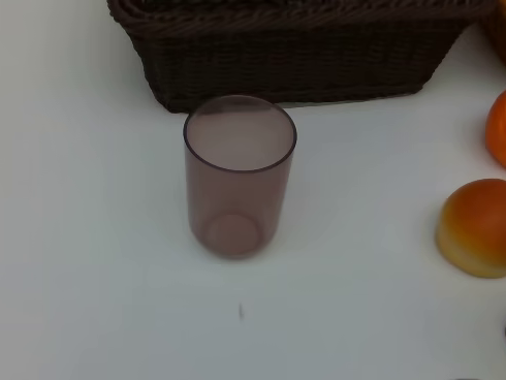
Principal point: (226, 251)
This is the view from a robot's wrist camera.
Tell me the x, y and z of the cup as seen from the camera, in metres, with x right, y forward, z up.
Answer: (0.009, 0.399, 0.072)
